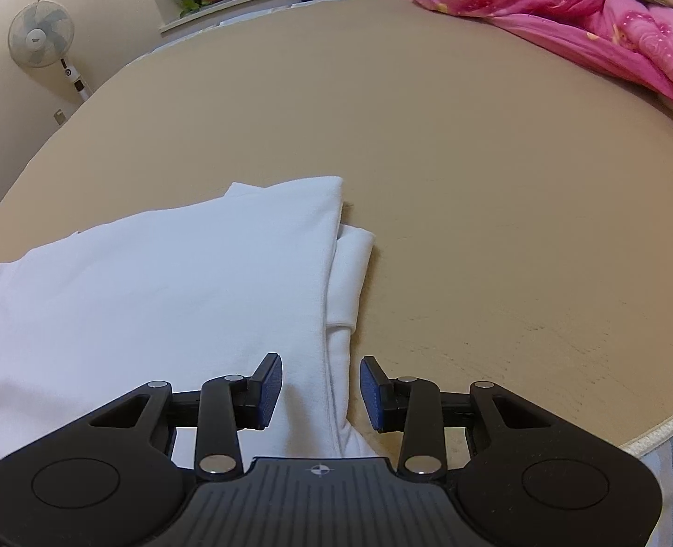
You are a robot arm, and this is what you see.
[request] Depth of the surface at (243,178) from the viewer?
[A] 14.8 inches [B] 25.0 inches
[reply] A
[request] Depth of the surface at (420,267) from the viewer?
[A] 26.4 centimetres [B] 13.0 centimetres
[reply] A
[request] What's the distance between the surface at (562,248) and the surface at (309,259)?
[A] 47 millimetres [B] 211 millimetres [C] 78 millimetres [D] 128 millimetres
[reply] B
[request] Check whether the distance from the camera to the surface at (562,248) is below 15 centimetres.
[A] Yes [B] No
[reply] B
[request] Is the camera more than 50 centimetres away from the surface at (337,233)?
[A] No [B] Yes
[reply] A
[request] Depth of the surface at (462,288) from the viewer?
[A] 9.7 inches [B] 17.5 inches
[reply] A
